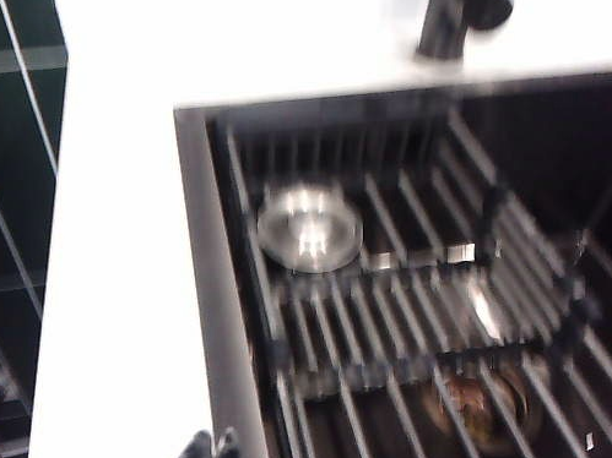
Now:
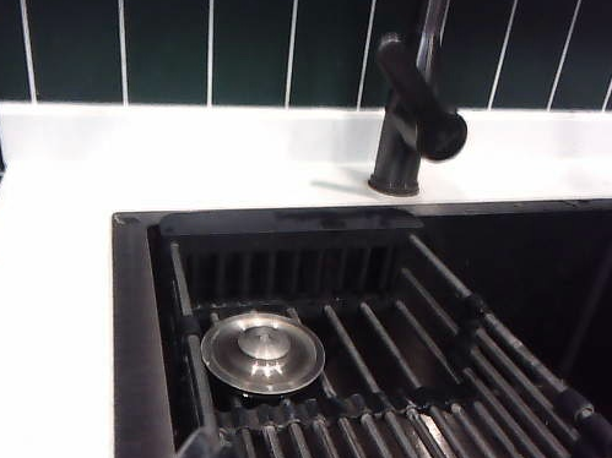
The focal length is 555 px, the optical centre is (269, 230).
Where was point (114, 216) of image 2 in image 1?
[176, 112]
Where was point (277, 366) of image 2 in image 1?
[321, 247]
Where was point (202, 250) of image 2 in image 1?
[254, 140]
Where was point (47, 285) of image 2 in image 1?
[126, 184]
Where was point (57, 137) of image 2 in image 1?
[109, 19]
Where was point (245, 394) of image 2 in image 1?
[295, 273]
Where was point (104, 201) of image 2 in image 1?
[162, 88]
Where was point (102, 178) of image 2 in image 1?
[156, 60]
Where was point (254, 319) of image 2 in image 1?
[301, 202]
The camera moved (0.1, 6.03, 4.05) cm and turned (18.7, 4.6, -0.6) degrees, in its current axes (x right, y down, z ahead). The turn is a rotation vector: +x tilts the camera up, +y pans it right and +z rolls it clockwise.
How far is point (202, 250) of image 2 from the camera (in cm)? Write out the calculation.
In image 1: (254, 140)
Lens distortion: small
Without the rotation = (254, 140) rotated by (-18.7, -4.6, 0.6) degrees = (209, 322)
Disparity in y = 322 - 250 = 72 px
Pixels from centre = 322 - 230 = 92 px
Depth = (focal length * move down - pixels from centre * move ahead) / disparity = (555 * 6.03 - 92 * 4.05) / 72 = (3346.65 - 372.6) / 72 = 2974.05 / 72 = 41.3 cm
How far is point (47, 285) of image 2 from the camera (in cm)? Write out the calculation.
In image 1: (126, 184)
Lens distortion: small
Without the rotation = (126, 184) rotated by (-18.7, -4.6, 0.6) degrees = (72, 367)
Disparity in y = 367 - 285 = 82 px
Pixels from centre = 367 - 230 = 137 px
Depth = (focal length * move down - pixels from centre * move ahead) / disparity = (555 * 6.03 - 137 * 4.05) / 82 = (3346.65 - 554.85) / 82 = 2791.8 / 82 = 34.0 cm
